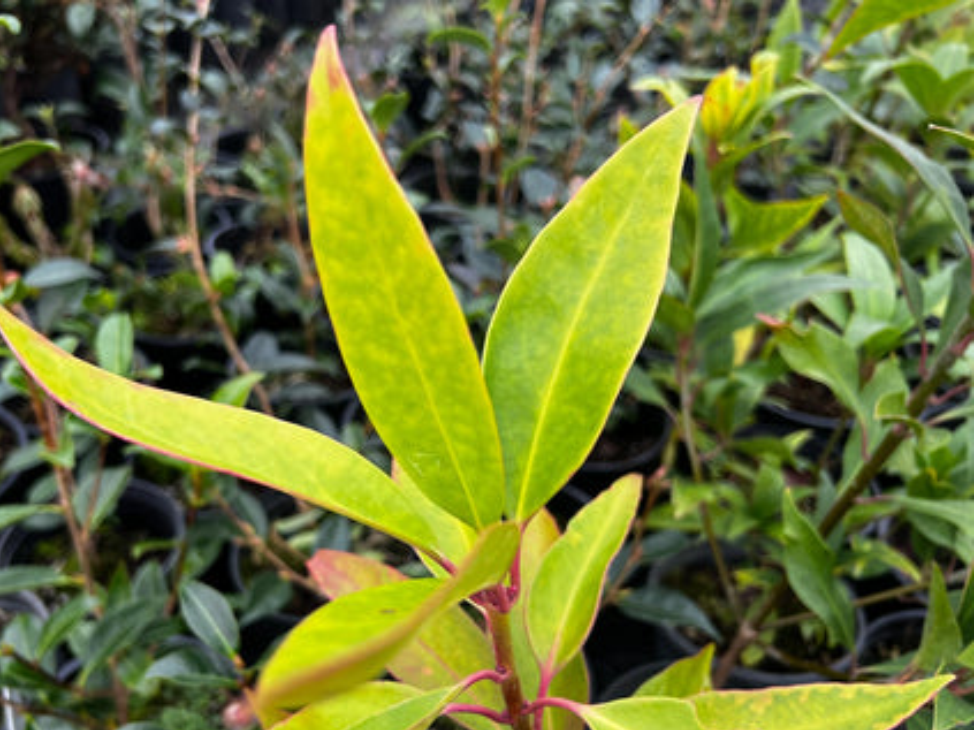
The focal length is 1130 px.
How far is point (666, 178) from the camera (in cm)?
36.8
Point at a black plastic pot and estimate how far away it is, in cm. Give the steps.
Position in the image: (737, 673)
Edges: (648, 576), (823, 678)
Size in the image = √((823 - 648)² + (678 - 576)²) = 203 px
Real size ≈ 13.5 cm
Distance = focal length × real size / size in the image = 1130 × 13.5 / 203 = 75.1 cm
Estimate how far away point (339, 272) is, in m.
0.351
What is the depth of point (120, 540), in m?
0.940
